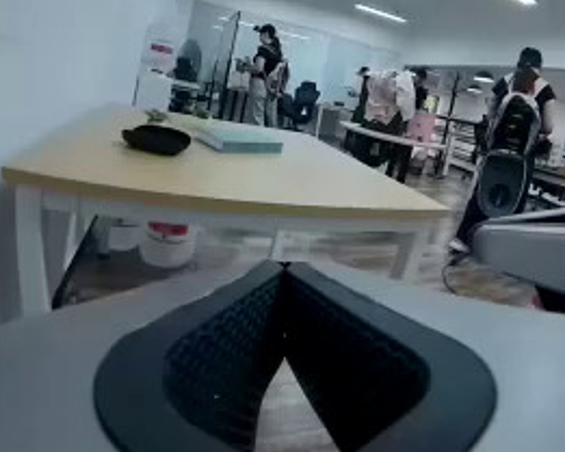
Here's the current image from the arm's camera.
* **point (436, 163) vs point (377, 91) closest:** point (377, 91)
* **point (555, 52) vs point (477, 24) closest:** point (555, 52)
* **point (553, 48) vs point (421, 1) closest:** point (553, 48)
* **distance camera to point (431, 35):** 15.2 feet
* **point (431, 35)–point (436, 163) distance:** 7.4 feet
